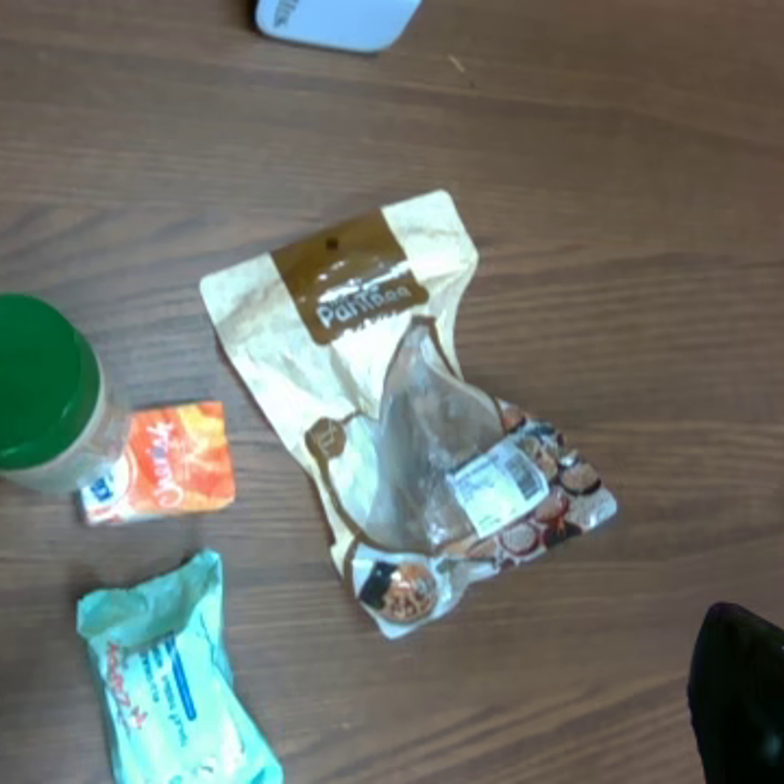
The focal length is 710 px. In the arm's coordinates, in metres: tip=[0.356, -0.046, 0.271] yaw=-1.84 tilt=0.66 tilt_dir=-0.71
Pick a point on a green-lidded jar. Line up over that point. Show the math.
Green-lidded jar: pixel (20, 410)
Spot straight below the gripper: (108, 526)
Error right in the picture ≈ -0.041 m
Error up in the picture ≈ 0.048 m
Picture right, in the arm's axes = (cos(yaw), sin(yaw)) = (cos(-1.84), sin(-1.84)) = (-0.266, -0.964)
Picture up, in the arm's axes = (-sin(yaw), cos(yaw)) = (0.964, -0.266)
Move = error right × picture right + error up × picture up = -0.041 × (-0.266, -0.964) + 0.048 × (0.964, -0.266) = (0.057, 0.027) m
New position = tip + move = (0.356, -0.046) + (0.057, 0.027) = (0.413, -0.019) m
Length of the move = √(0.057² + 0.027²) = 0.063 m
Already lined up (within 0.02 m)? 0.063 ≥ 0.02, so no
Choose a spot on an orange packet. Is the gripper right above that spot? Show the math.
Orange packet: pixel (170, 478)
Spot straight below the gripper: (108, 526)
Error right in the picture ≈ 0.027 m
Error up in the picture ≈ 0.024 m
Picture right, in the arm's axes = (cos(yaw), sin(yaw)) = (cos(-1.84), sin(-1.84)) = (-0.266, -0.964)
Picture up, in the arm's axes = (-sin(yaw), cos(yaw)) = (0.964, -0.266)
Move = error right × picture right + error up × picture up = 0.027 × (-0.266, -0.964) + 0.024 × (0.964, -0.266) = (0.016, -0.032) m
New position = tip + move = (0.356, -0.046) + (0.016, -0.032) = (0.372, -0.078) m
Length of the move = √(0.016² + (-0.032)²) = 0.036 m
Lined up (within 0.02 m)? 0.036 ≥ 0.02, so no
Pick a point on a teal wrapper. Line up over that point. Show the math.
Teal wrapper: pixel (186, 739)
Spot straight below the gripper: (108, 526)
Error right in the picture ≈ 0.038 m
Error up in the picture ≈ -0.099 m
Picture right, in the arm's axes = (cos(yaw), sin(yaw)) = (cos(-1.84), sin(-1.84)) = (-0.266, -0.964)
Picture up, in the arm's axes = (-sin(yaw), cos(yaw)) = (0.964, -0.266)
Move = error right × picture right + error up × picture up = 0.038 × (-0.266, -0.964) + (-0.099) × (0.964, -0.266) = (-0.106, -0.010) m
New position = tip + move = (0.356, -0.046) + (-0.106, -0.010) = (0.250, -0.056) m
Length of the move = √((-0.106)² + (-0.010)²) = 0.106 m
Already lined up (within 0.02 m)? 0.106 ≥ 0.02, so no
